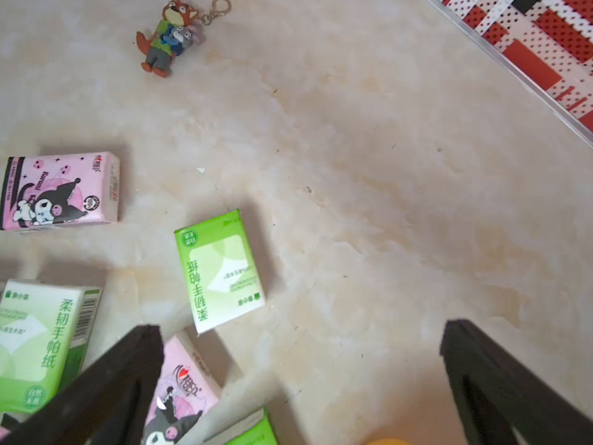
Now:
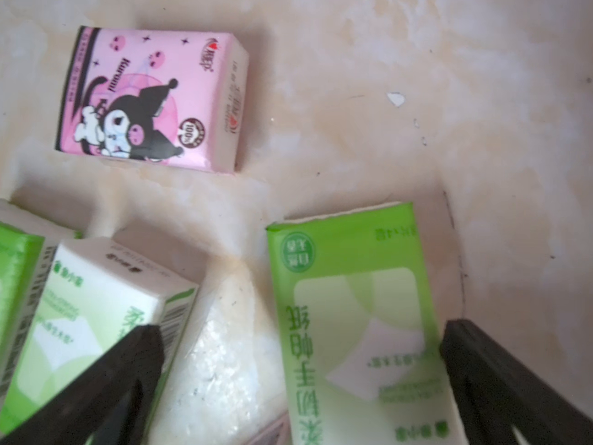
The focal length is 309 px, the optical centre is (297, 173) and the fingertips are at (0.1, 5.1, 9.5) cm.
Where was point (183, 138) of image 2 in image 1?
[87, 206]
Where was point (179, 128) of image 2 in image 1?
[84, 202]
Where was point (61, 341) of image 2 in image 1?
[16, 334]
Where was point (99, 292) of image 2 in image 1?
[41, 298]
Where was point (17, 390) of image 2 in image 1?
out of view
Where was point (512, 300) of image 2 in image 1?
[261, 247]
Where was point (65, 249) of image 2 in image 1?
[13, 282]
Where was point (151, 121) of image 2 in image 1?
[66, 201]
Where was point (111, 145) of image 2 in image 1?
[40, 218]
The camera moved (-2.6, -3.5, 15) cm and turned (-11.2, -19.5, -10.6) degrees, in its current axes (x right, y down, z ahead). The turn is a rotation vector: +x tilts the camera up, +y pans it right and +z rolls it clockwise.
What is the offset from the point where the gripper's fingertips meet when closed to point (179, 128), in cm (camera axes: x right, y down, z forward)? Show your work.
In image 1: (84, 202)
Lens distortion: small
Without the rotation = (84, 202) rotated by (11.2, 19.5, 10.6) degrees = (216, 116)
Disparity in x = 216 - 179 = 37 px
Pixels from centre = 216 - 297 = -81 px
Depth = (focal length * move right - pixels from centre * move ahead) / disparity = (309 * (-2.6) - (-81) * 15) / 37 = (-803.4 - (-1215)) / 37 = 411.6 / 37 = 11.1 cm
Right of the camera = (x - centre x) * depth / focal length = (179 - 297) * 11.1 / 309 = -4.2 cm
Down from the camera = (y - centre y) * depth / focal length = (128 - 173) * 11.1 / 309 = -1.6 cm
Offset = (right, down, depth) - fingertips = (-4.2, -1.6, 11.1) - (0.1, 5.1, 9.5) = (-4.3, -6.7, 1.6) cm
Between the fingers? no
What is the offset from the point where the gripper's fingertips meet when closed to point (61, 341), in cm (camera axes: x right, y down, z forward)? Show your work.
In image 1: (16, 334)
Lens distortion: small
Without the rotation = (16, 334) rotated by (11.2, 19.5, 10.6) degrees = (164, 208)
Disparity in y = 208 - 341 = -133 px
Pixels from centre = 208 - 173 = 35 px
Depth = (focal length * move down - pixels from centre * move ahead) / disparity = (309 * (-3.5) - 35 * 15) / (-133) = (-1081.5 - 525) / (-133) = -1606.5 / (-133) = 12.1 cm
Right of the camera ≈ -9.3 cm
Down from the camera ≈ 6.2 cm
Offset = (right, down, depth) - fingertips = (-9.3, 6.2, 12.1) - (0.1, 5.1, 9.5) = (-9.4, 1.1, 2.6) cm
Between the fingers? no
